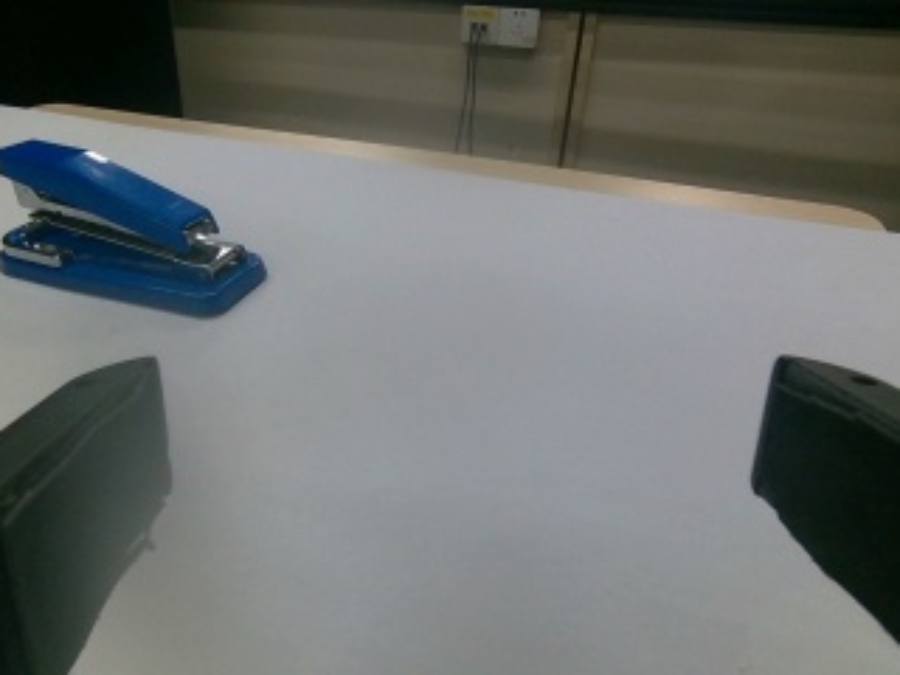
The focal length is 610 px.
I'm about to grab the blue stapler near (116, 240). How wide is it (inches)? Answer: 2.3 in
